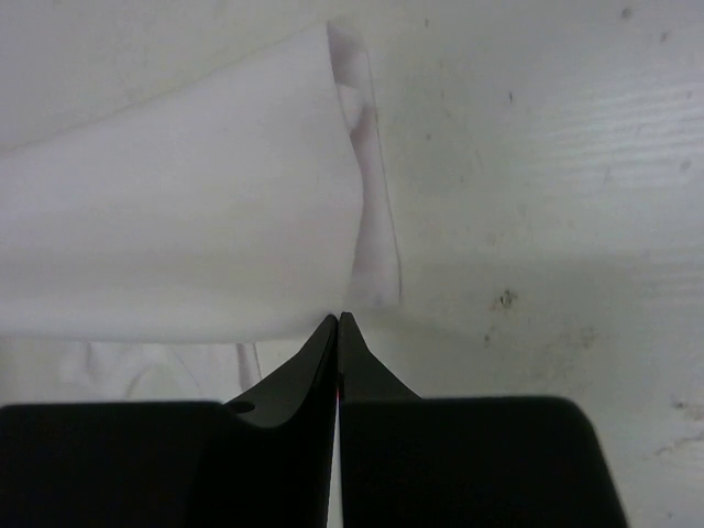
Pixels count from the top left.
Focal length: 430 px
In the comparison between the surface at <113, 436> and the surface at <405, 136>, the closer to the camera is the surface at <113, 436>.
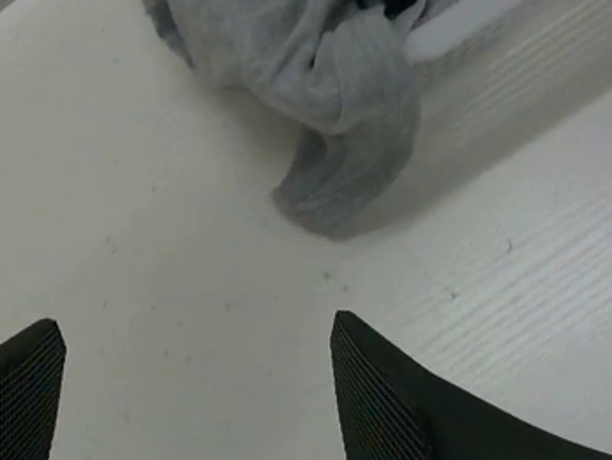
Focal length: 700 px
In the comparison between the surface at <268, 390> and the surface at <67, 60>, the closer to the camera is the surface at <268, 390>.
